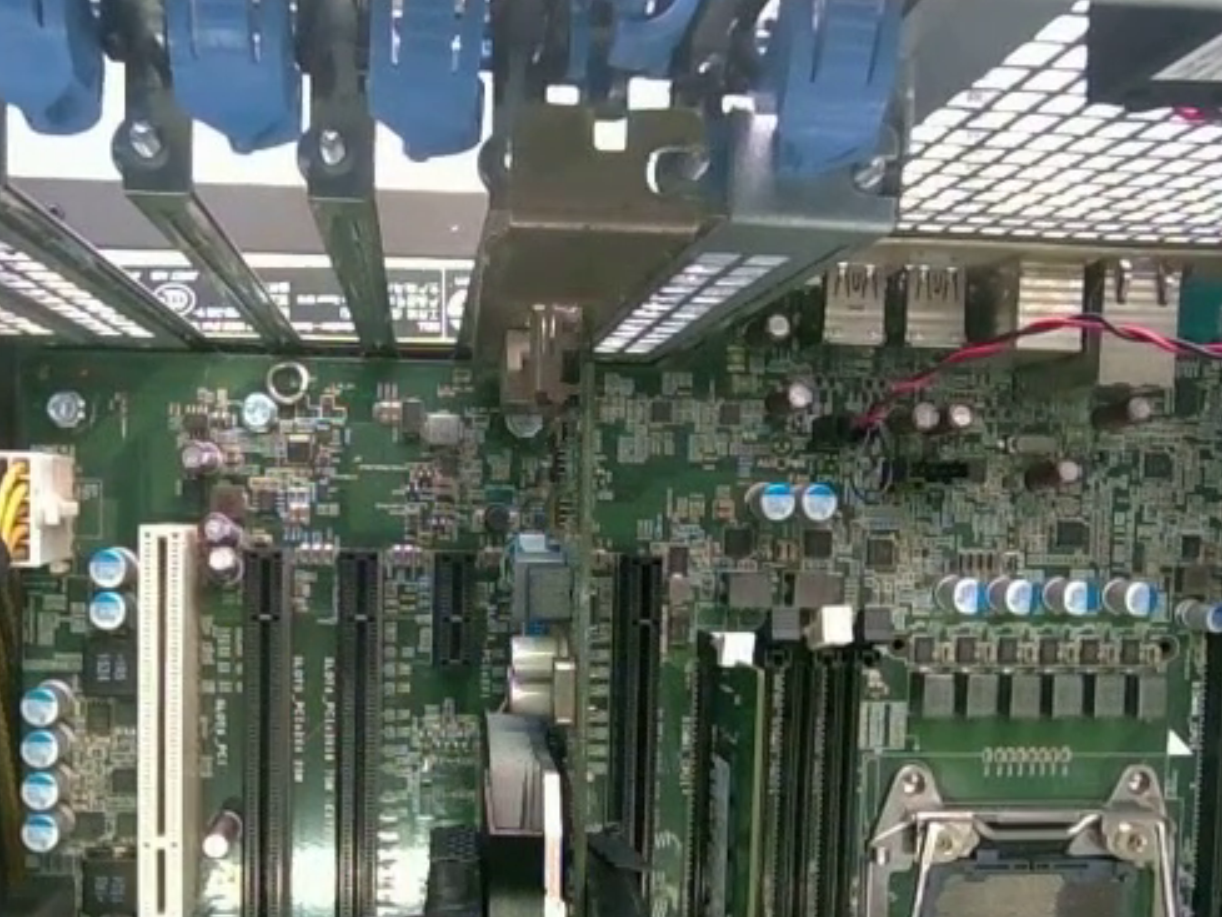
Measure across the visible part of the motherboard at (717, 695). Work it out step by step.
True size: about 27.3 cm
Opposite edges: (26, 751), (1209, 656)
Size in pixels = sqrt((1209 - 26)^2 + (751 - 656)^2) = 1187 px
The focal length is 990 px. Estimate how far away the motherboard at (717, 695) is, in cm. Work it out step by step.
Distance from the camera = focal length * true size / size in pixels = 990 * 27.3 / 1187 = 22.8 cm
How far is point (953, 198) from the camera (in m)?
0.165
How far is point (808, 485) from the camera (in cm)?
22.4
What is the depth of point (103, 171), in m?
0.110
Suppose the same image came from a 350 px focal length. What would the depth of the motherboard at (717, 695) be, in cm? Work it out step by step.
Distance from the camera = focal length * true size / size in pixels = 350 * 27.3 / 1187 = 8.0 cm
